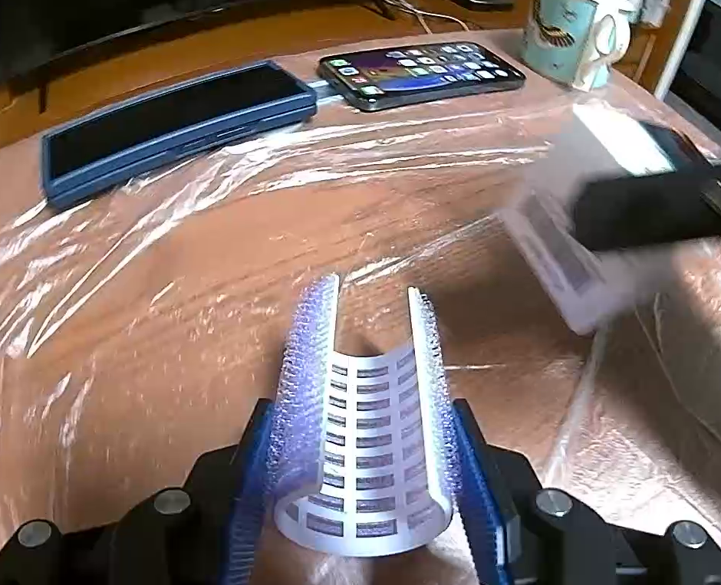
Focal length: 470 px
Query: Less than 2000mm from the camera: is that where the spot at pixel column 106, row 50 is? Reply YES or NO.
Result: YES
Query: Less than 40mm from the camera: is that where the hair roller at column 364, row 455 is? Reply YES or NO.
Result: NO
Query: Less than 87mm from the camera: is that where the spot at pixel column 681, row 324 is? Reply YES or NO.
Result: NO
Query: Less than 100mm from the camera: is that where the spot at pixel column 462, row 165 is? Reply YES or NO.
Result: NO
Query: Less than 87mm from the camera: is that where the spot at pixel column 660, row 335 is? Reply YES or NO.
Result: NO
